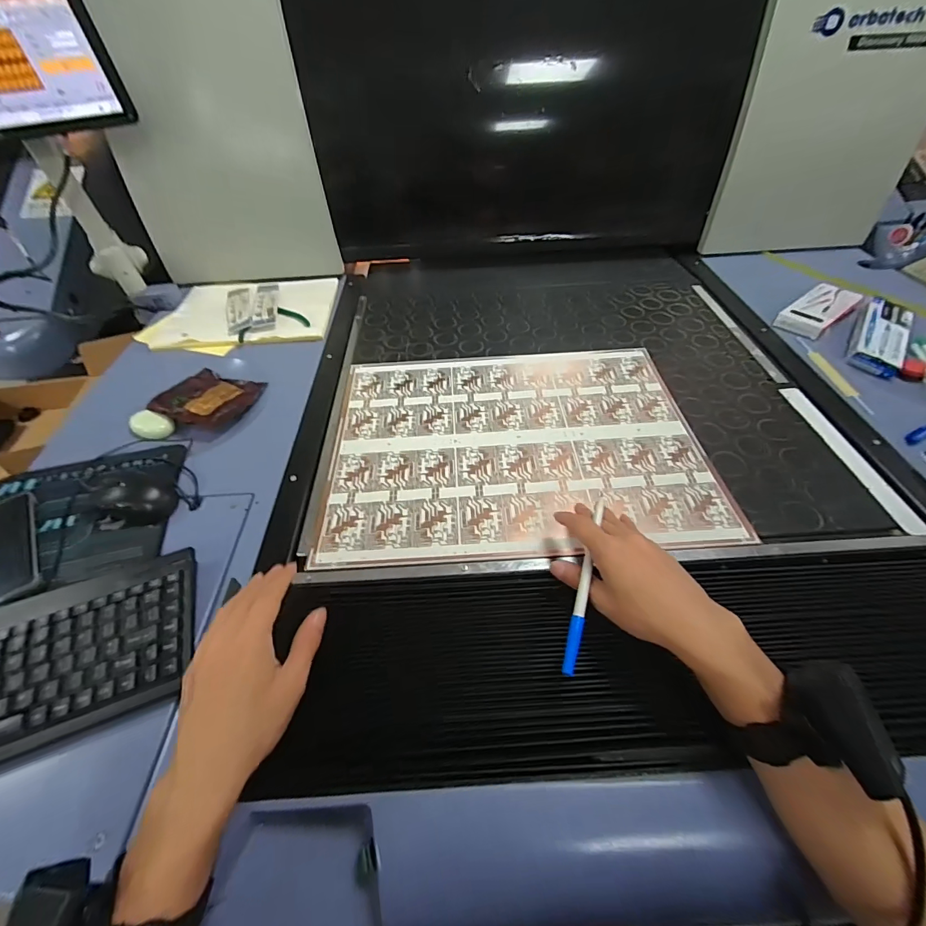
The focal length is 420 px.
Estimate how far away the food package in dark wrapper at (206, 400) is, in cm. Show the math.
Edge pixels: (146, 407), (265, 384)
Real span ≈ 19.7 cm
Span in pixels = √((265 - 146)² + (407 - 384)²) = 121 px
Distance = focal length × real span / span in pixels = 420 × 19.7 / 121 = 68.4 cm
